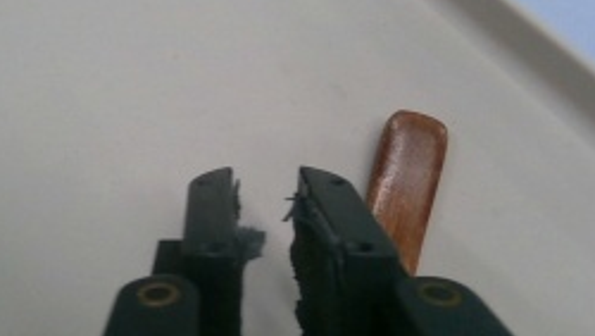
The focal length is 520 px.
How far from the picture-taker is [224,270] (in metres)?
0.078

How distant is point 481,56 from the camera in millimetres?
157

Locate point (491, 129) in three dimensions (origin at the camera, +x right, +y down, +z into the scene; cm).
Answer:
(5.1, -1.0, 14.7)

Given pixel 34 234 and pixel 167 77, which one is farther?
pixel 167 77

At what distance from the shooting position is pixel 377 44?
158 mm

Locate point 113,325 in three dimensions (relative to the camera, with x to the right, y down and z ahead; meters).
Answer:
(-0.023, 0.020, 0.062)

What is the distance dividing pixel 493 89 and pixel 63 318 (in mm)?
131

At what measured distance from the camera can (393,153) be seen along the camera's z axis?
0.139 meters

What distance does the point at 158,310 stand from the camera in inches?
2.58

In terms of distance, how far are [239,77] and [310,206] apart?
2.84 inches

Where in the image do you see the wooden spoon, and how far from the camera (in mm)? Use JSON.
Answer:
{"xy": [398, 194], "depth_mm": 134}

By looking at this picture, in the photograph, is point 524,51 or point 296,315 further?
point 524,51

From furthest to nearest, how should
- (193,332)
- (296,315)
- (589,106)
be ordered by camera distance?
(589,106)
(296,315)
(193,332)

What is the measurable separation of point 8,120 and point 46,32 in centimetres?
3.3

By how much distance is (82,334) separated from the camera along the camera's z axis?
122 millimetres

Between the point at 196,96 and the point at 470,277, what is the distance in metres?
0.088

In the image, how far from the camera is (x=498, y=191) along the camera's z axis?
0.460ft

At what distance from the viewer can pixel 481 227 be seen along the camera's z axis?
136mm
